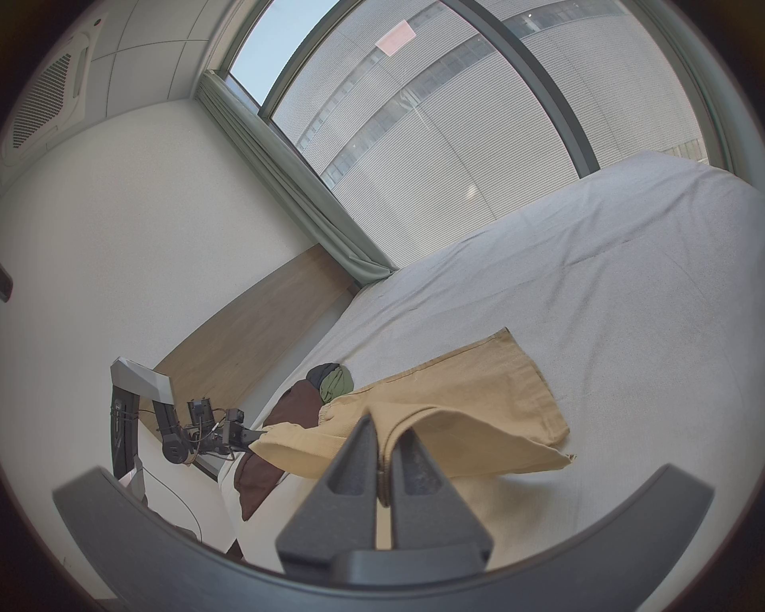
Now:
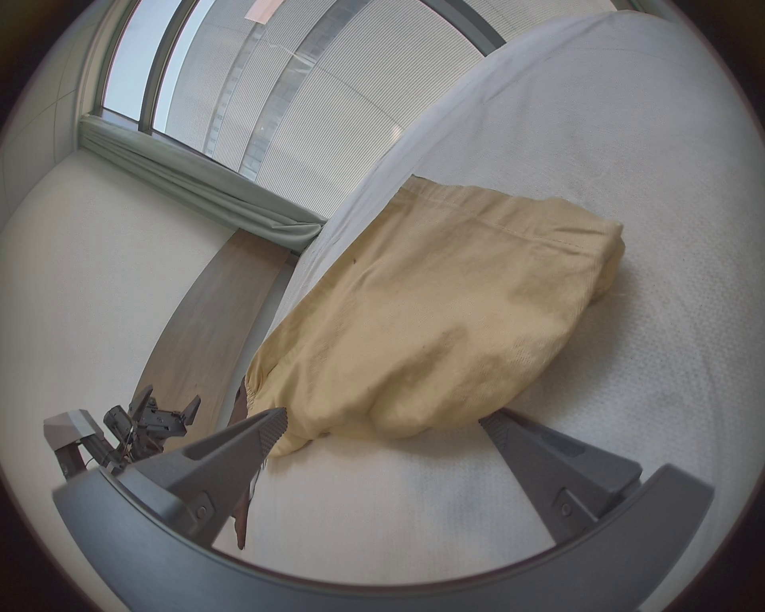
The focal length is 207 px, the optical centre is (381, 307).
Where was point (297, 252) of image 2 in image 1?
[359, 284]
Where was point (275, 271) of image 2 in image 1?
[336, 293]
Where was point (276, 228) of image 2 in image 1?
[352, 258]
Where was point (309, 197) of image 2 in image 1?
[389, 243]
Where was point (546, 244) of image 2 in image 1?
[546, 421]
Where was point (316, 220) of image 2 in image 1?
[387, 265]
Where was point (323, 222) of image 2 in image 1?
[392, 269]
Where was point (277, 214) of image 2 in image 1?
[357, 247]
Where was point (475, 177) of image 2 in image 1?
[536, 349]
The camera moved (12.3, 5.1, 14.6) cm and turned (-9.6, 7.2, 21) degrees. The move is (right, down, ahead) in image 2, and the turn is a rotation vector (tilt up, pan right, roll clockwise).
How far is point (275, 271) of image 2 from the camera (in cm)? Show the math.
In image 1: (336, 293)
Lens distortion: too large to triangulate
Depth by eye: about 119.2 cm
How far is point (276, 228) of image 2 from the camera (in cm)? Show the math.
In image 1: (352, 258)
Lens distortion: too large to triangulate
Depth by eye: about 109.6 cm
